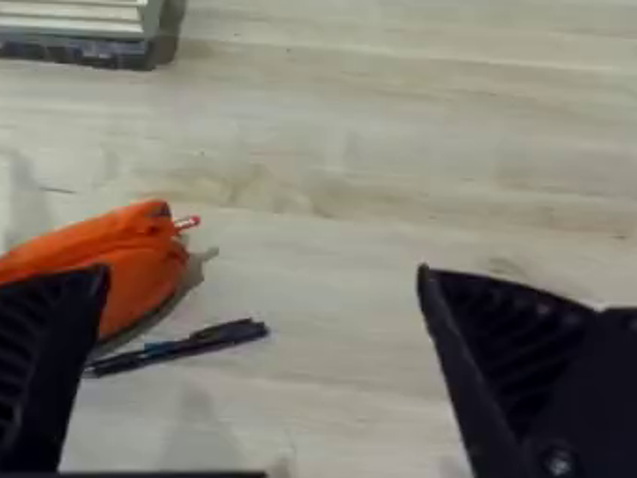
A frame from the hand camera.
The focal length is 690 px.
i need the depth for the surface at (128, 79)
Depth: 62.1 centimeters.
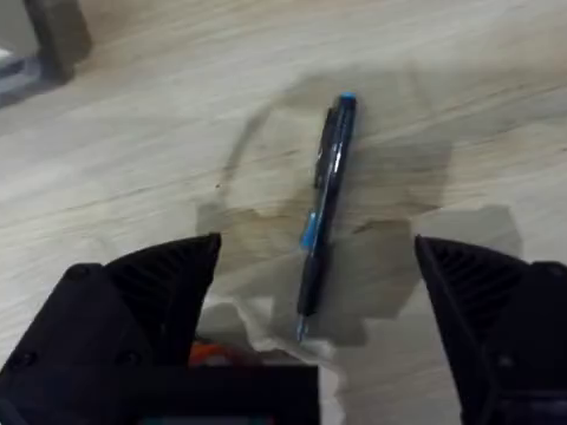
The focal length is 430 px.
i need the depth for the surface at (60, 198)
Depth: 27.4 centimeters.
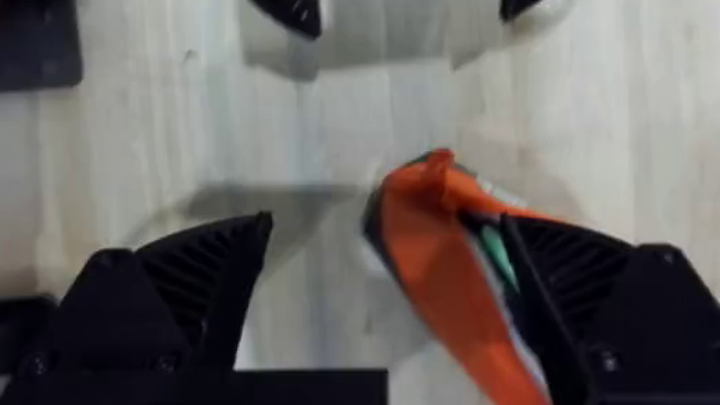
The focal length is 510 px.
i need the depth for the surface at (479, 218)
Depth: 27.2 centimeters.
